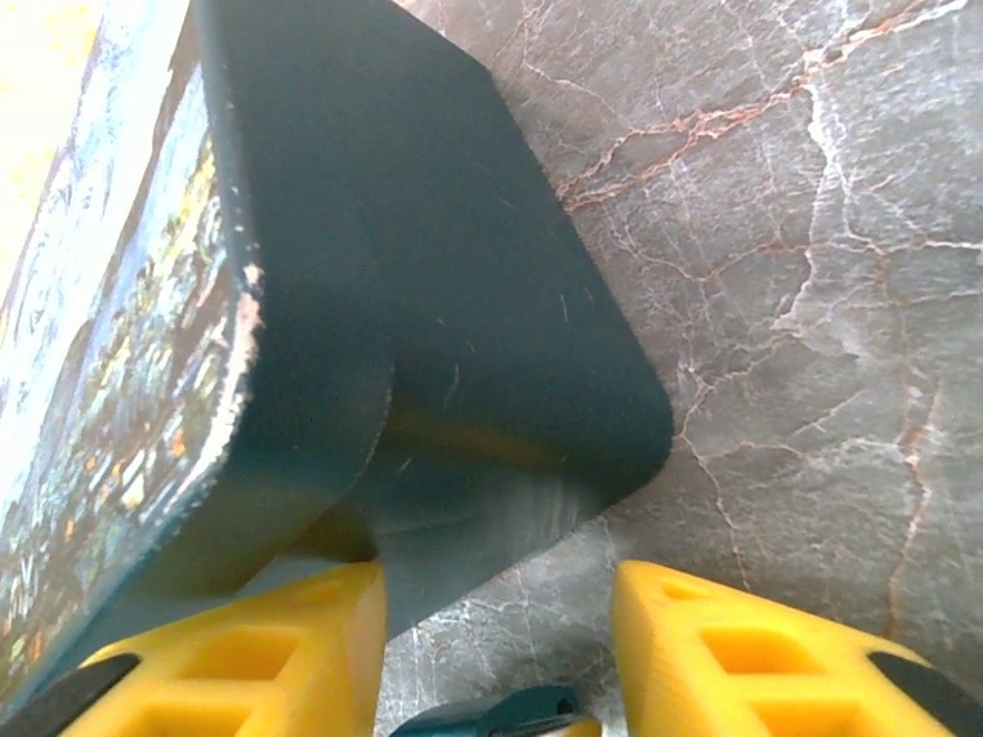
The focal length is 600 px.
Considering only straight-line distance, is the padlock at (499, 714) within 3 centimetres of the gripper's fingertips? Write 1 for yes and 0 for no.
1

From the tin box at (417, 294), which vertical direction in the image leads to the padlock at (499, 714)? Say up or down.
down

